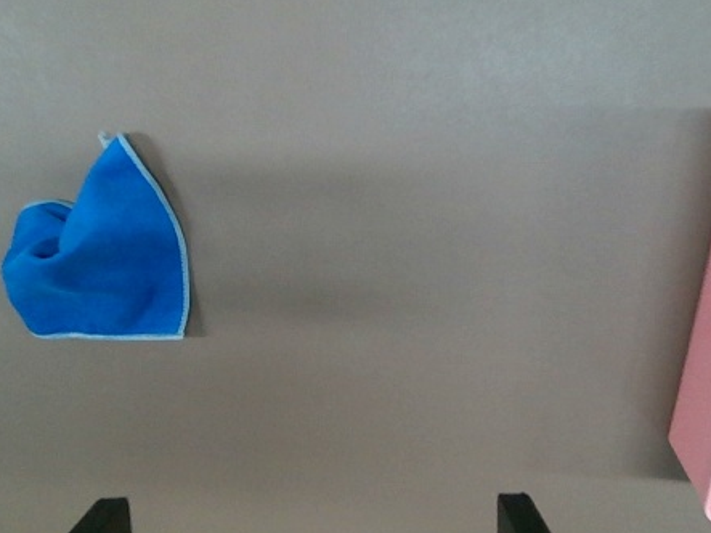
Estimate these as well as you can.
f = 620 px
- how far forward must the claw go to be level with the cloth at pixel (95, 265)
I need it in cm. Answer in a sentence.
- The approach-axis offset between the TCP and the cloth is 37.3 cm.
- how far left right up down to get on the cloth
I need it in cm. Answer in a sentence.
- In the wrist camera view, aligning the jaws with the cloth takes a move of 21.1 cm left and 2.5 cm up.
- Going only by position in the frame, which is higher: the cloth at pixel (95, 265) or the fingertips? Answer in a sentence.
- In the frame, the cloth at pixel (95, 265) appears higher than the fingertips.
